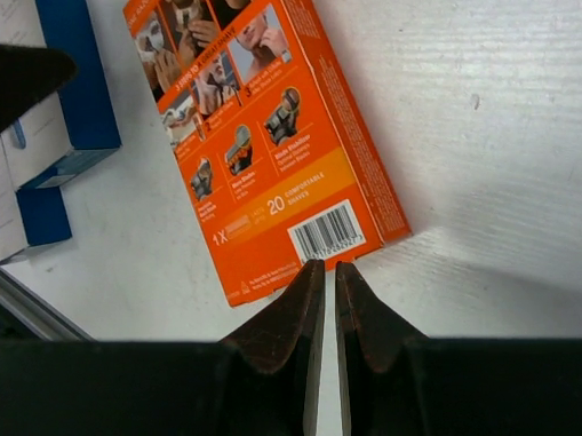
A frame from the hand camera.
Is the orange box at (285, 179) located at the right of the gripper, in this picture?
No.
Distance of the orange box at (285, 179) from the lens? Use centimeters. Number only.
18.8
